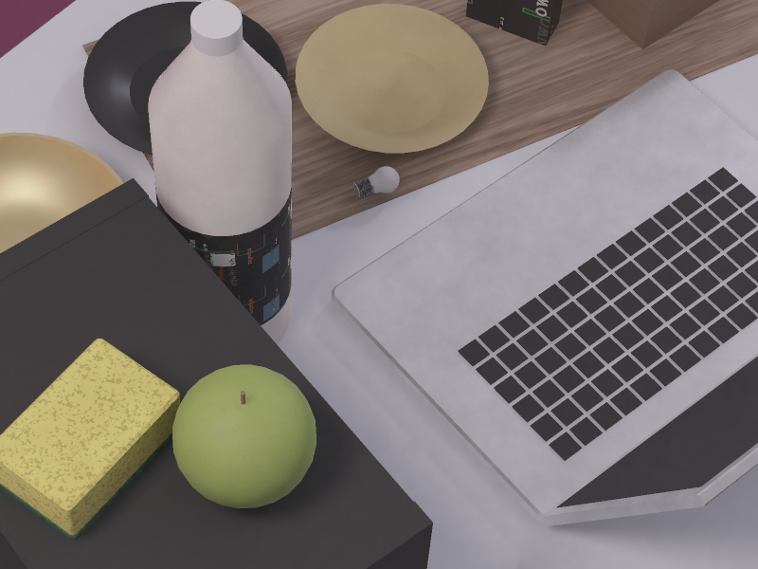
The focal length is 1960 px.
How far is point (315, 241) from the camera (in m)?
1.433
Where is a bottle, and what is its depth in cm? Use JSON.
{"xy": [228, 161], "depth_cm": 117.8}
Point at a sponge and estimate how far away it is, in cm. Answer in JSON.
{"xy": [86, 438], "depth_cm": 106.0}
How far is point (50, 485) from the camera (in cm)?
104.4
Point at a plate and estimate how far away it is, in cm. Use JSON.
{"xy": [391, 78], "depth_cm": 151.5}
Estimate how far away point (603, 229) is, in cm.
143.2
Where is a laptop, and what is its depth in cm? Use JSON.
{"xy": [590, 312], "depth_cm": 139.0}
